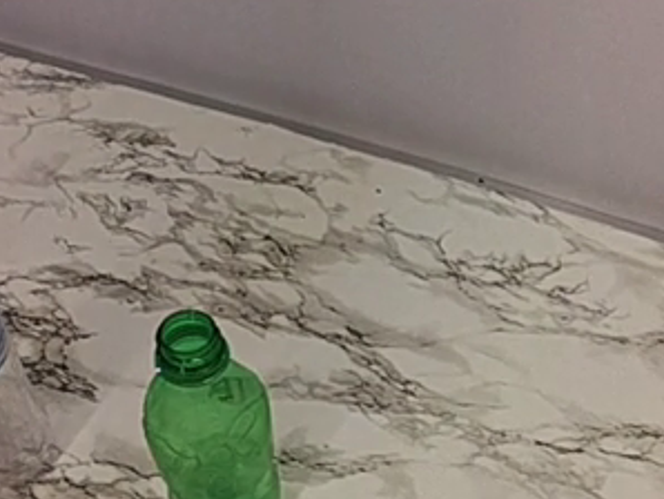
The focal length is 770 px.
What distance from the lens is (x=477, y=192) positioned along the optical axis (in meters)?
0.631

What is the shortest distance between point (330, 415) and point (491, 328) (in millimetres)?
131

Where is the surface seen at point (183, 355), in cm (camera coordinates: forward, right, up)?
(30.9, -6.0, -4.3)

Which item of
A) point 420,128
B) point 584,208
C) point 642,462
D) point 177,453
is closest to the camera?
point 177,453

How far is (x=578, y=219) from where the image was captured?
60.7 cm

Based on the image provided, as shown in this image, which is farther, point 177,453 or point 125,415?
point 125,415

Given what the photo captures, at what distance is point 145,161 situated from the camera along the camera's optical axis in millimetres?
665

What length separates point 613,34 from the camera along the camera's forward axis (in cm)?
52.7

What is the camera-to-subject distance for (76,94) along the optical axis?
75.1cm

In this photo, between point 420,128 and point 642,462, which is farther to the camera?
point 420,128

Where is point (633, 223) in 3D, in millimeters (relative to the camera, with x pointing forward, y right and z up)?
(601, 248, 20)

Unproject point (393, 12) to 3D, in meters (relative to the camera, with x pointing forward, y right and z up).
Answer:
(0.602, 0.049, 0.192)

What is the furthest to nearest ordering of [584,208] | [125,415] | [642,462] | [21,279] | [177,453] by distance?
[584,208] → [21,279] → [125,415] → [642,462] → [177,453]

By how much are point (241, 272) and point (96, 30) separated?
373 mm

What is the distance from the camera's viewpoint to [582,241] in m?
0.587

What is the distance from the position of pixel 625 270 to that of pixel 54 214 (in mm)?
459

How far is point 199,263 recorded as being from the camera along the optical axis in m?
0.571

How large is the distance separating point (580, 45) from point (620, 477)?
31.4 centimetres

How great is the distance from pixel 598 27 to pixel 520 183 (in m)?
0.160

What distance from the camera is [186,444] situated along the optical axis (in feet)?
1.085

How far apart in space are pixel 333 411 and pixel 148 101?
1.325 ft

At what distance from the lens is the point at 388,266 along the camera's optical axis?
567 mm

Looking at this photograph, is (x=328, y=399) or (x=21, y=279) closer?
(x=328, y=399)
